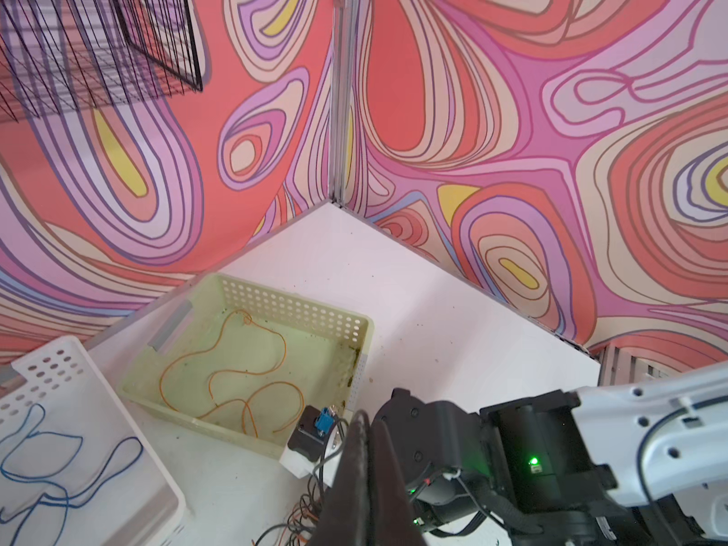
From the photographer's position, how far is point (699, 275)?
47.9 centimetres

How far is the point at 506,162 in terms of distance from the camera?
57.0 cm

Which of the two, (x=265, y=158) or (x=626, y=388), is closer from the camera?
(x=626, y=388)

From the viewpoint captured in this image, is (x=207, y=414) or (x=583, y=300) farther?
(x=583, y=300)

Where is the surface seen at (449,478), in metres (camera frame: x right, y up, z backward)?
(0.055, -0.124, -0.199)

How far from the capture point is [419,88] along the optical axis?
1.977ft

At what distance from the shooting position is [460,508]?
248 mm

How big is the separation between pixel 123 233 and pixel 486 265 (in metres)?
0.716

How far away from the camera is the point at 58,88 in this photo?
369mm

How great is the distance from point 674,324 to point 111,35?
3.108ft

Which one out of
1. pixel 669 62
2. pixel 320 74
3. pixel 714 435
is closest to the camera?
pixel 714 435

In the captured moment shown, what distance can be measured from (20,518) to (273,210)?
58.9cm

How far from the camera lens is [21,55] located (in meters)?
0.335

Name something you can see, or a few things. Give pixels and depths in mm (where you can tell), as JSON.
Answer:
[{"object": "pale green perforated plastic basket", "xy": [303, 310], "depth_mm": 522}, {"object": "white perforated plastic basket", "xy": [53, 360], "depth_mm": 417}, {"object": "single orange cable", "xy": [228, 371]}, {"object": "blue cable", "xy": [53, 494]}]

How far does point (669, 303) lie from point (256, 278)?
0.758 meters

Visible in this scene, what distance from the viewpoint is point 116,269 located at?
1.700 feet

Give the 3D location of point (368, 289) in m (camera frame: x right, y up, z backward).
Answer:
(0.010, -0.031, -0.650)

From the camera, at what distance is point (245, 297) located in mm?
541
